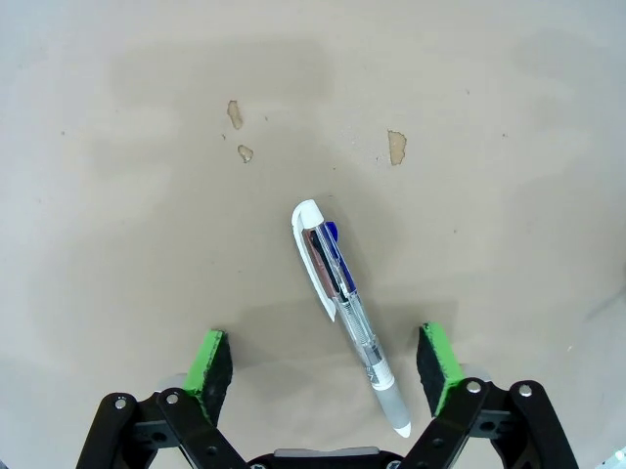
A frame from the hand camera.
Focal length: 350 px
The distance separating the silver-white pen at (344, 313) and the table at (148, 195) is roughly 87 mm.
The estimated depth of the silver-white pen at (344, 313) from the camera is 136 mm.
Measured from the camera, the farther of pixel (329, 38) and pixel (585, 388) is pixel (585, 388).
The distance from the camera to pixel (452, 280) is 143 mm.
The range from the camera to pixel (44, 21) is 91 mm.
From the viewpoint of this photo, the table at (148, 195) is 120 mm away.
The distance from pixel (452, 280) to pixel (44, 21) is 203 mm.
